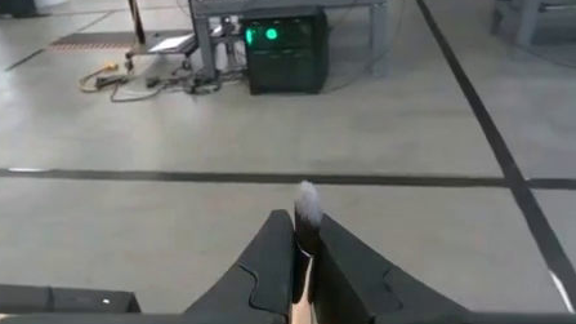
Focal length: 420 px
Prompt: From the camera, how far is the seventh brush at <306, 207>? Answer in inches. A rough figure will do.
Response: Somewhere near 4 in.

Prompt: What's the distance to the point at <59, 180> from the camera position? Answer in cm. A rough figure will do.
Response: 198 cm or so.

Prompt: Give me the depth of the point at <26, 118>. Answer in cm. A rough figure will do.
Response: Somewhere near 260 cm.

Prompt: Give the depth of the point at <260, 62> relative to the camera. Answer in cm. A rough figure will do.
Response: It's about 259 cm away.

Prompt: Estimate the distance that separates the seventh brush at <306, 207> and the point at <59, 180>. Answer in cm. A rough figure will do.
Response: Just about 220 cm.

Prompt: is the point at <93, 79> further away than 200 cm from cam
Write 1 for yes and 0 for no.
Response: 1

